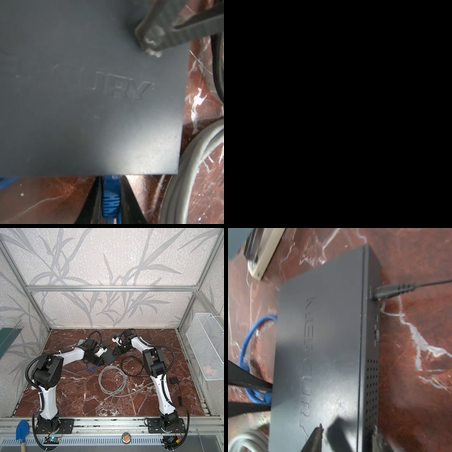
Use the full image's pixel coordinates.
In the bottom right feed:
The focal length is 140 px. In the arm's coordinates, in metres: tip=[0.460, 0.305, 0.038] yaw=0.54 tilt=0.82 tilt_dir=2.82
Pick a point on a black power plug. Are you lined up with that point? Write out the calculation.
Black power plug: pixel (392, 290)
Spot straight below the gripper: (343, 433)
Offset right in the picture ≈ 0.035 m
Offset up in the picture ≈ 0.085 m
Picture right, in the arm's axes = (cos(yaw), sin(yaw)) = (cos(0.54), sin(0.54)) = (0.858, 0.514)
Picture up, in the arm's axes = (-sin(yaw), cos(yaw)) = (-0.514, 0.858)
Move = offset right × picture right + offset up × picture up = 0.035 × (0.858, 0.514) + 0.085 × (-0.514, 0.858) = (-0.014, 0.091) m
Goal = tip + move = (0.460, 0.305) + (-0.014, 0.091) = (0.446, 0.396) m
Length of the move = √((-0.014)² + 0.091²) = 0.092 m
Lined up (within 0.02 m)? 0.092 ≥ 0.02, so no
